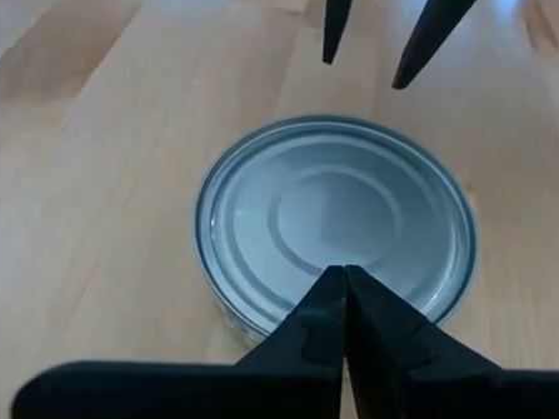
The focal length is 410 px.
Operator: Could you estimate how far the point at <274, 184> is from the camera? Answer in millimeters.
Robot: Approximately 138 millimeters
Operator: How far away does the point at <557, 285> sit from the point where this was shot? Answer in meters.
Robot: Approximately 0.139 meters
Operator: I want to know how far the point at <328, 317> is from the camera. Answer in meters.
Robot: Approximately 0.073 meters
